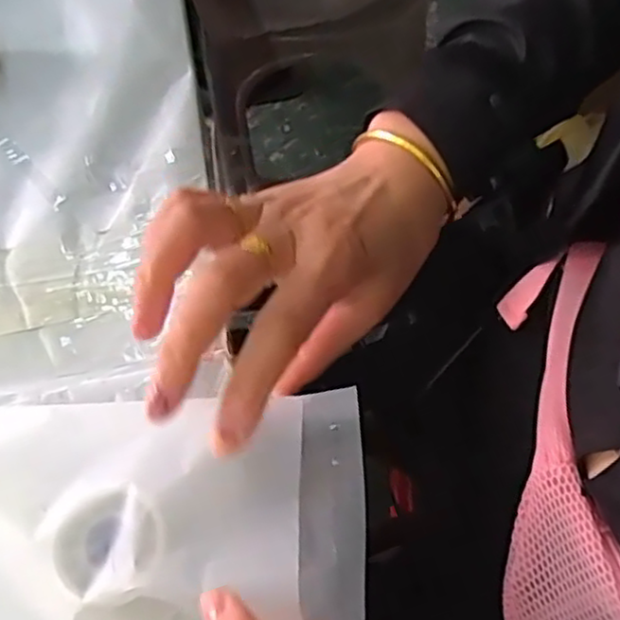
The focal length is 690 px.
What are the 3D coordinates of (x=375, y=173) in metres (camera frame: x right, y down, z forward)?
(0.030, -0.063, 0.320)

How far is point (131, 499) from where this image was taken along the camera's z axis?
0.912ft

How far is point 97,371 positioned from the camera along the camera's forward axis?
337 millimetres

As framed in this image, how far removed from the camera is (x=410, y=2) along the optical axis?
78.4 centimetres

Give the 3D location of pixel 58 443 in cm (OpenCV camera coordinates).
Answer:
(-10.8, 5.7, 29.6)

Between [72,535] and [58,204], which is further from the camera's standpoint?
[58,204]

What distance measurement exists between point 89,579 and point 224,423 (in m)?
0.082

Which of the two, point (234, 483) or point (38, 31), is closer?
point (234, 483)

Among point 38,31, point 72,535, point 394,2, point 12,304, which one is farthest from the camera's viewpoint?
point 394,2

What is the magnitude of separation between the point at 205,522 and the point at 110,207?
185 millimetres

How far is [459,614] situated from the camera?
40.9 centimetres

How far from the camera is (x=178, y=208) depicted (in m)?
0.274

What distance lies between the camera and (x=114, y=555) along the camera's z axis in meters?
0.268

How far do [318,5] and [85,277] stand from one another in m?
0.546

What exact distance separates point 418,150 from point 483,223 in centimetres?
6.2

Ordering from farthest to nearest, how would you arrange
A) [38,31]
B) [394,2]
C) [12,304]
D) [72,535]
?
[394,2] → [38,31] → [12,304] → [72,535]

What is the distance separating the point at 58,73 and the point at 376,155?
208mm

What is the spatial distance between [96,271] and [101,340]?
0.039 meters

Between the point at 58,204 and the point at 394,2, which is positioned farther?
the point at 394,2

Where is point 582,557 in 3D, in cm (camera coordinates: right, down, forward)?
(12.5, 11.3, 31.9)

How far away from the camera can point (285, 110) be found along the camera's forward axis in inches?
49.39

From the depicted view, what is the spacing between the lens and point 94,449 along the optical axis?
0.961ft

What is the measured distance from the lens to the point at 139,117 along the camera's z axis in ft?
1.296
